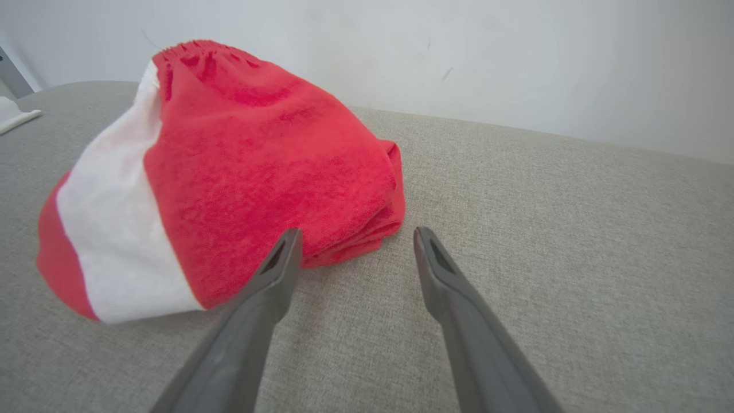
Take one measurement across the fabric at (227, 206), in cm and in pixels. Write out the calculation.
Actual size ≈ 11.7 cm
Edge pixels: (144, 317), (317, 87)
Size in the image = √((317 - 144)² + (317 - 87)²) = 288 px
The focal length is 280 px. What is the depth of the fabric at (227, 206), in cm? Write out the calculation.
Distance from the camera = focal length · actual size / size in the image = 280 · 11.7 / 288 = 11.4 cm
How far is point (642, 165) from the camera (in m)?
0.234
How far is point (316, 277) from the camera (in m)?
0.141
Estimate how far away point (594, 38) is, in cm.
32.6
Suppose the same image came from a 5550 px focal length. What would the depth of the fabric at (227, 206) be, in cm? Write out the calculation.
Distance from the camera = focal length · actual size / size in the image = 5550 · 11.7 / 288 = 225.5 cm
